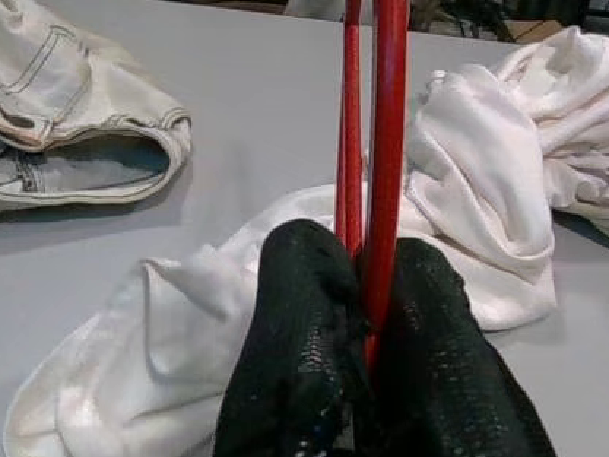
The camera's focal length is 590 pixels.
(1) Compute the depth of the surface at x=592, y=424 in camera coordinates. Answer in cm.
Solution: I'd estimate 24.0 cm.
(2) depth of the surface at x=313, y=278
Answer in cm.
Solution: 7.3 cm.
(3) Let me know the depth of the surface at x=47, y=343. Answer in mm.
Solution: It's about 252 mm away.
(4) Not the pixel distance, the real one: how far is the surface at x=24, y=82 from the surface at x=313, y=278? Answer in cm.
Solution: approx 36.6 cm
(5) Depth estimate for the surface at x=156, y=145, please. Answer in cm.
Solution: It's about 38.9 cm away.
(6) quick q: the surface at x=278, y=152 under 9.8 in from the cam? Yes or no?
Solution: no
